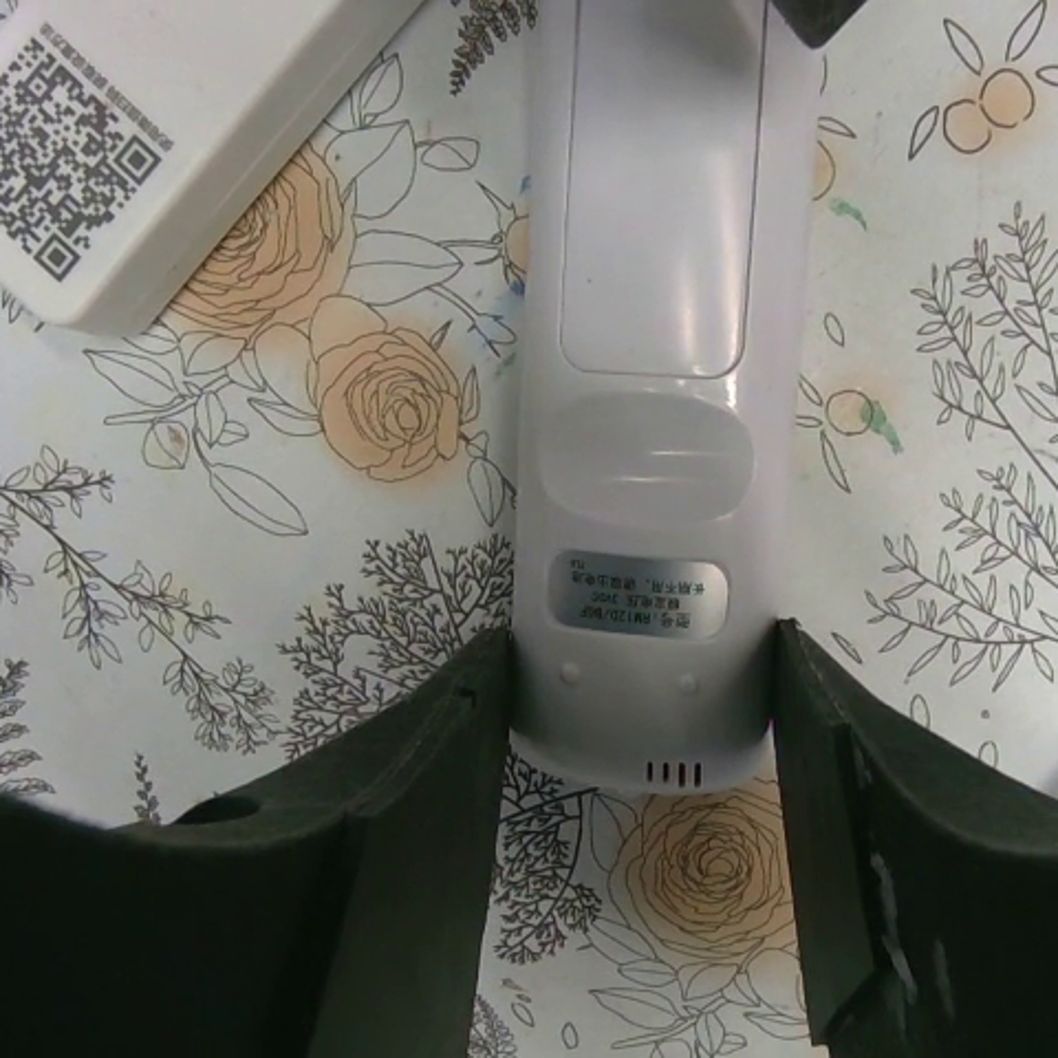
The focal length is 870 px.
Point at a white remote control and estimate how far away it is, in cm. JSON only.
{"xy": [649, 331], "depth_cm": 12.7}
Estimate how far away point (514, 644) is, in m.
0.14
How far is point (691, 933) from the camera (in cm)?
16.6
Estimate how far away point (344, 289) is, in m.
0.15
